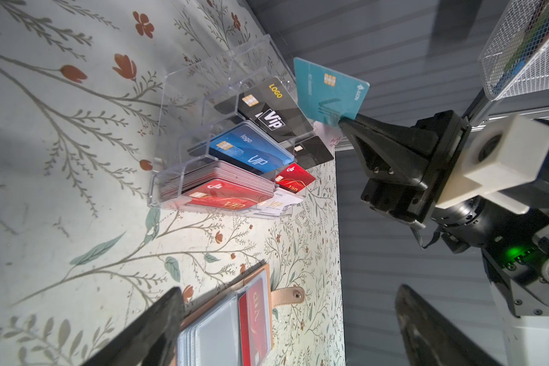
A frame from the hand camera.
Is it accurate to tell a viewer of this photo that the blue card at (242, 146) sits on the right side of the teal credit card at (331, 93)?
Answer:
no
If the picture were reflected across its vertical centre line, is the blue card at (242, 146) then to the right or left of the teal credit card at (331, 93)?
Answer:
right
